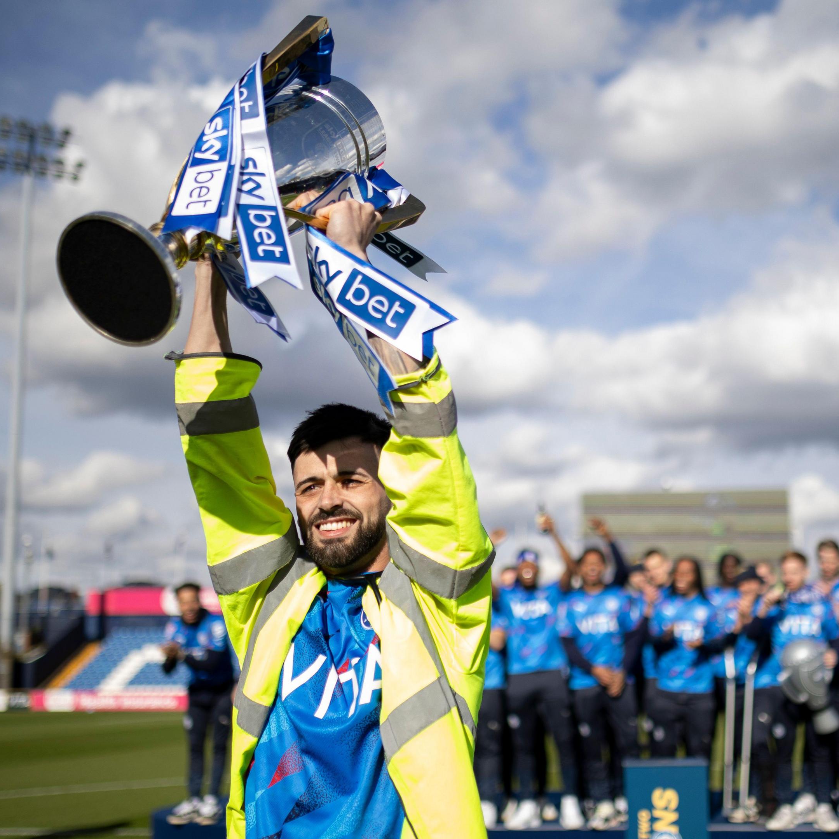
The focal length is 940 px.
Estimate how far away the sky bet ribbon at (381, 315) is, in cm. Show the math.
Endpoints: (306, 228), (454, 320)
Real size ≈ 34.5 cm
Size in pixels = √((454 - 306)² + (320 - 228)²) = 174 px
Depth = focal length × real size / size in pixels = 940 × 34.5 / 174 = 186.4 cm
